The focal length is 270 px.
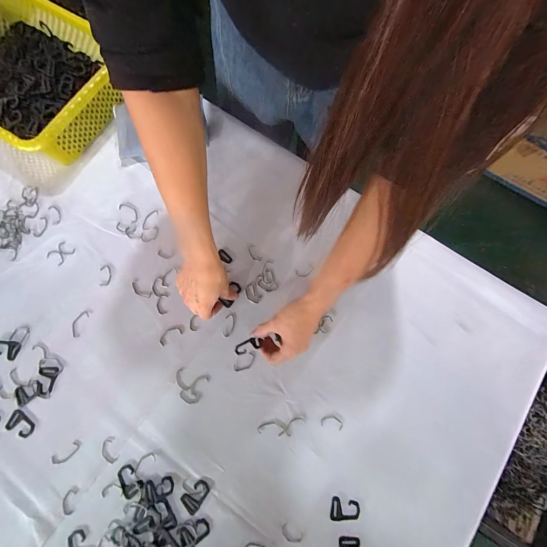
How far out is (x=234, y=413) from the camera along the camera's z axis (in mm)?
417

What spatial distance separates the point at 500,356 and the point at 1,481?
792 mm

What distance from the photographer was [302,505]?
15.37 inches

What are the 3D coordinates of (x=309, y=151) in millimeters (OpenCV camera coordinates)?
(69, -235, 516)

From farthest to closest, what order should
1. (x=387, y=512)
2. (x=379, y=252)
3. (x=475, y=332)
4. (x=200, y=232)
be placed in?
(x=475, y=332), (x=387, y=512), (x=200, y=232), (x=379, y=252)

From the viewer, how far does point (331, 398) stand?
42.3 centimetres

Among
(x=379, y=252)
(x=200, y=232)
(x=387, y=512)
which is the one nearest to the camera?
(x=379, y=252)

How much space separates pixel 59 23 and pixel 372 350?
2.765ft

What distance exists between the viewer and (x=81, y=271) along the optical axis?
1.529 feet

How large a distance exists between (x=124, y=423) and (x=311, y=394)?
0.293 metres

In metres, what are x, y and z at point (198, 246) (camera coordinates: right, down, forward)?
(-0.096, -0.035, 0.344)

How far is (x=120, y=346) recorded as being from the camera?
1.428 ft

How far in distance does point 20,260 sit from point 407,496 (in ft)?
2.378

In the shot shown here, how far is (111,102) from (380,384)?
69.3 cm

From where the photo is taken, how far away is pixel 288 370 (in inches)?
16.93

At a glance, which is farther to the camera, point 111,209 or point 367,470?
point 111,209

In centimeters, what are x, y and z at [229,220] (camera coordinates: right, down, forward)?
(-8.0, -9.6, 48.8)

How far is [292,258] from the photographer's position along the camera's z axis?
1.549ft

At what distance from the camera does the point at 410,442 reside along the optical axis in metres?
0.399

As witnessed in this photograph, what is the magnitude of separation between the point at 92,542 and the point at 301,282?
48.3 centimetres

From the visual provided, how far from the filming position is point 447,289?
472 millimetres

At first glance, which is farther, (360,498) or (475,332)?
(475,332)
